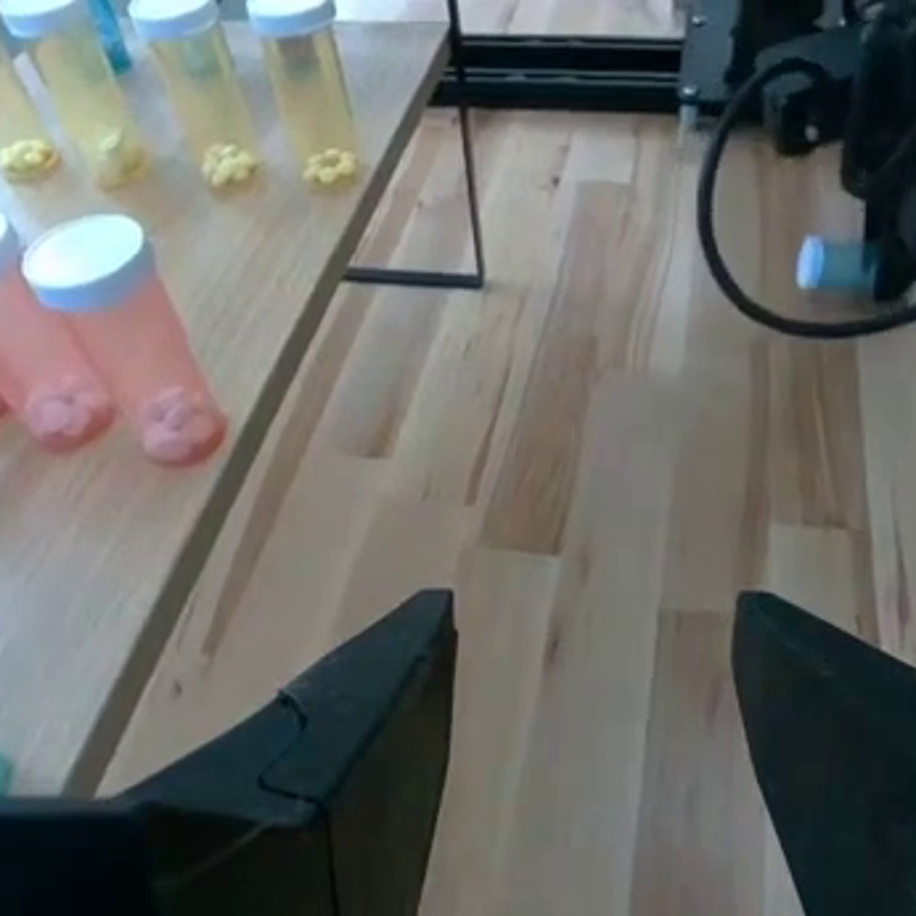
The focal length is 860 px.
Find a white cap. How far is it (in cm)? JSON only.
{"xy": [88, 263], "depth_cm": 18.3}
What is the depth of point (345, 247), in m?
0.292
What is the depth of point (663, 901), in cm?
28.8
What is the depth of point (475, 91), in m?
0.614
